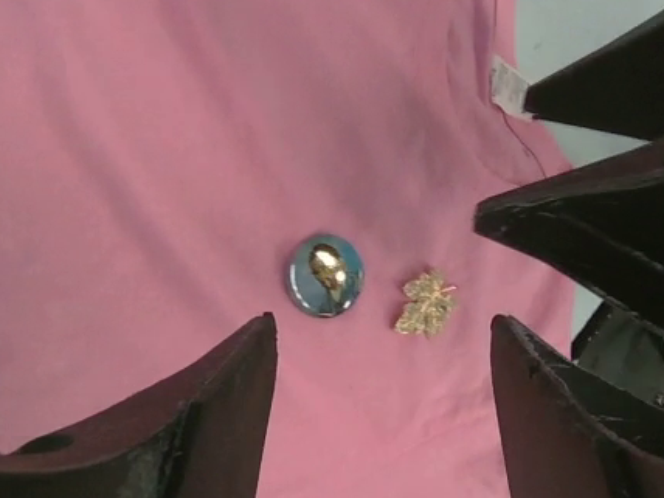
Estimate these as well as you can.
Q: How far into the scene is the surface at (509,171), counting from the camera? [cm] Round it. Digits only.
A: 37
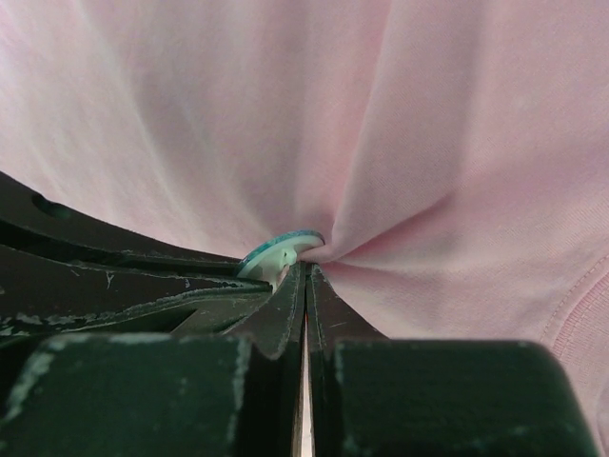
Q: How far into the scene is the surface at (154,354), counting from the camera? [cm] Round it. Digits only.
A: 3
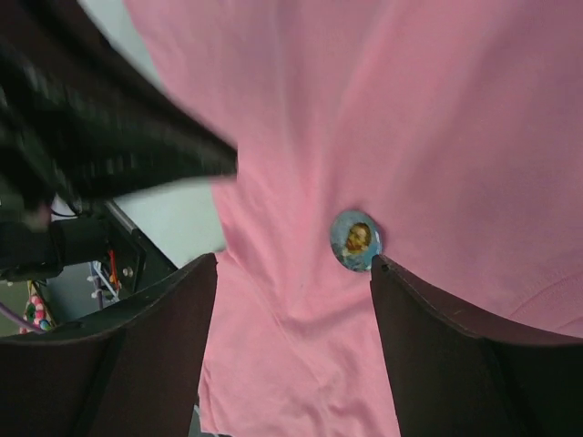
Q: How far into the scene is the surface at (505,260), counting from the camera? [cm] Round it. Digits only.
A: 19
